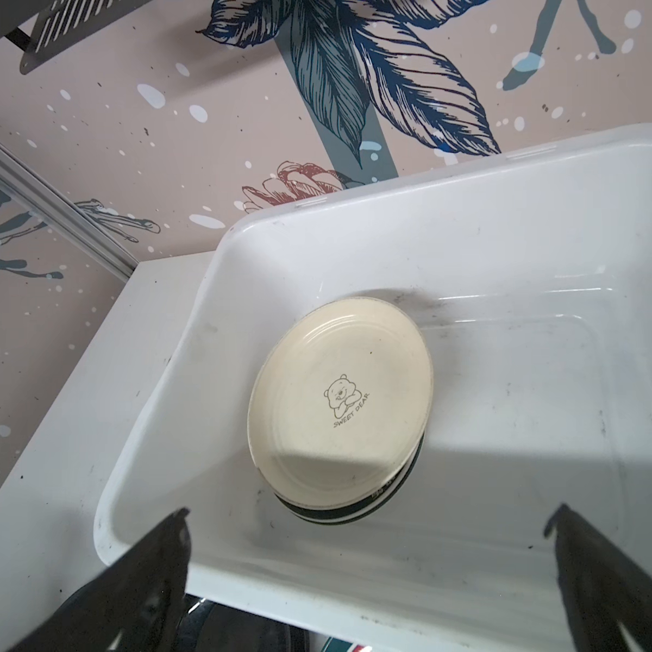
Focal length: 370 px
Is the left half of the image free of the part of the plastic bin at (531, 237)?
=> yes
Relative to the plastic bin at (531, 237), is steering to the left a move toward or away from it?
=> away from
